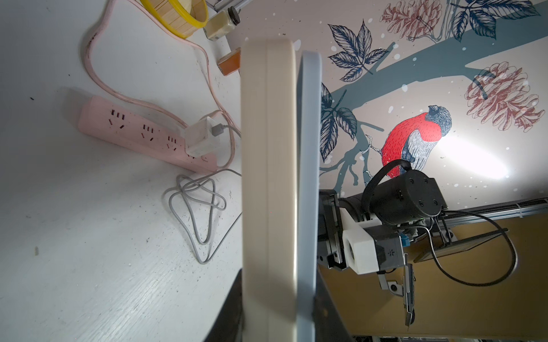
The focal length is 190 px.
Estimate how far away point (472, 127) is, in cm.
66.5
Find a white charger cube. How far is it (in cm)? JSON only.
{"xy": [200, 141], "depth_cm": 34.4}
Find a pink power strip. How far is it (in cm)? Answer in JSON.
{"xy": [107, 122], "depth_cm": 24.7}
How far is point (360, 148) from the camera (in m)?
0.790
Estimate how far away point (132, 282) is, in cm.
25.1
